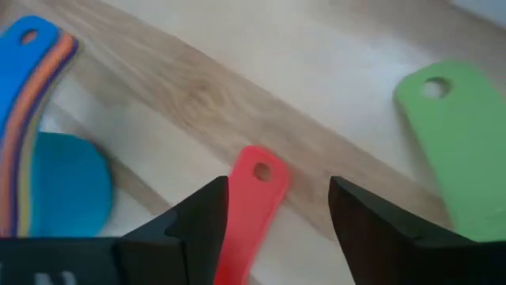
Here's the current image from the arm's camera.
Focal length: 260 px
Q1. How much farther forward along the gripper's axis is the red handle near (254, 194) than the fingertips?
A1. Around 1.0 inches forward.

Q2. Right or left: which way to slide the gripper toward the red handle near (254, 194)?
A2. Left for the red handle near (254, 194).

